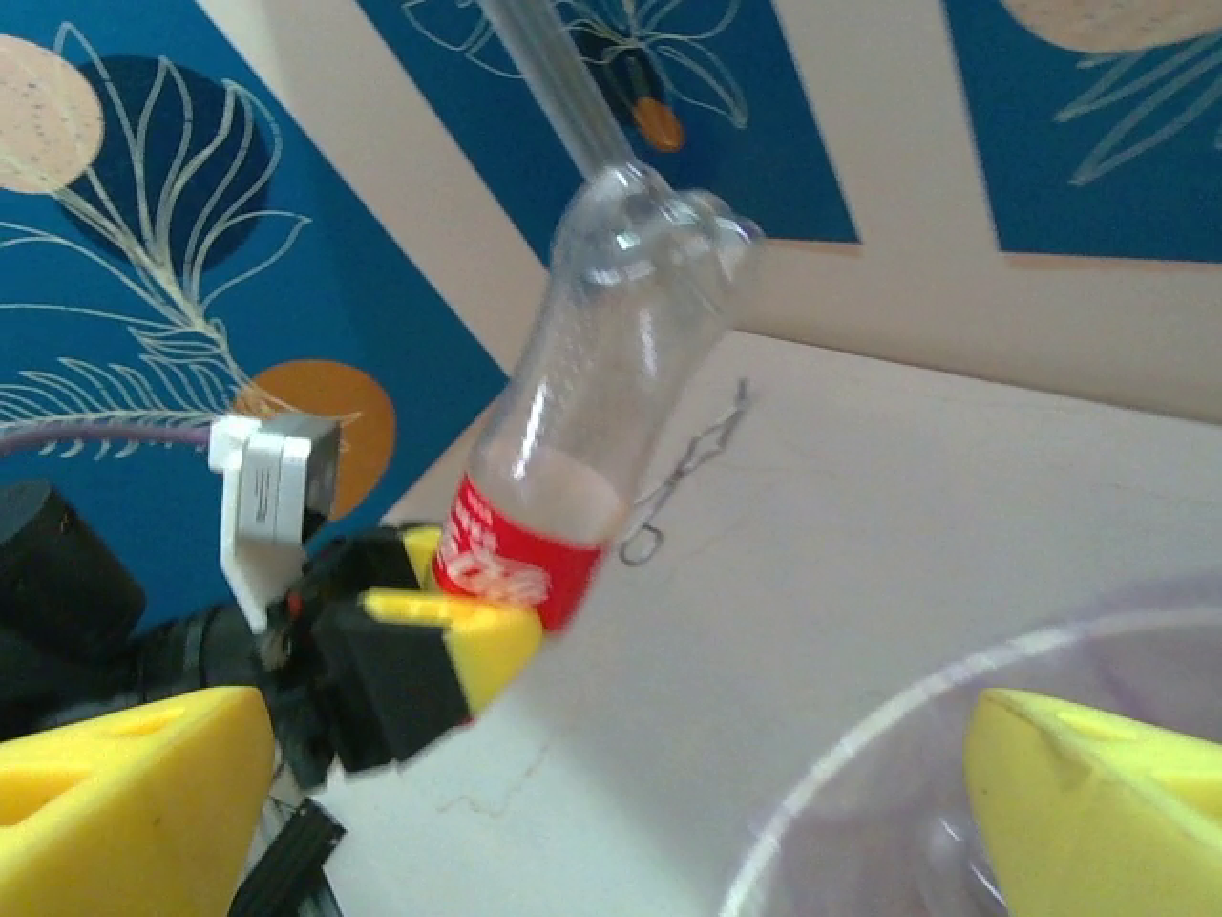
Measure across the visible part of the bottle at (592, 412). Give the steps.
Actual size ≈ 14.9 cm
Edges: (519, 602), (678, 192)
Size in the image = √((678 - 519)² + (602 - 192)²) = 440 px
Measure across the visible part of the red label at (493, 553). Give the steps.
Actual size ≈ 5.7 cm
Edges: (443, 528), (581, 597)
Size in the image = √((581 - 443)² + (597 - 528)²) = 154 px
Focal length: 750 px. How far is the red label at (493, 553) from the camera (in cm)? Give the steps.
Depth = focal length × actual size / size in the image = 750 × 5.7 / 154 = 27.8 cm
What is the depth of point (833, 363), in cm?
77.0
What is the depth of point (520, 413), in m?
0.253
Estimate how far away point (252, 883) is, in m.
0.672
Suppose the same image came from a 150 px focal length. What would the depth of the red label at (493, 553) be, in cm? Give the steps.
Depth = focal length × actual size / size in the image = 150 × 5.7 / 154 = 5.6 cm
